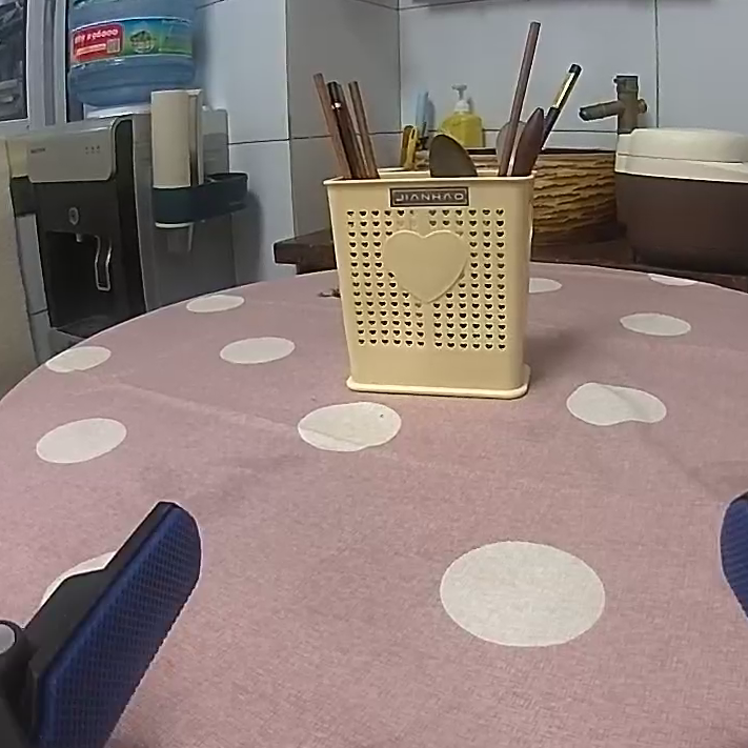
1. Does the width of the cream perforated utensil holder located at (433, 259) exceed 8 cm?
yes
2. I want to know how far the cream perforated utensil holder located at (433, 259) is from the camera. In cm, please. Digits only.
43.1
